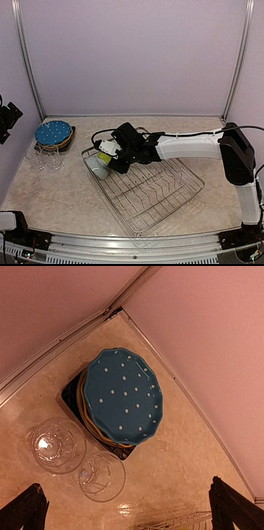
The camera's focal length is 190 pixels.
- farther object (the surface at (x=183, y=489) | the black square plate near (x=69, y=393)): the surface at (x=183, y=489)
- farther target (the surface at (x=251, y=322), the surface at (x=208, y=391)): the surface at (x=208, y=391)
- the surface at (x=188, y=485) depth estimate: 519 mm
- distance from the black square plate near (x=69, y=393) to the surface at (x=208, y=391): 439 mm
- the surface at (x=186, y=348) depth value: 540 mm
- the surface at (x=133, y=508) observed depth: 397 mm
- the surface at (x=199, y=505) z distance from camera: 530 mm
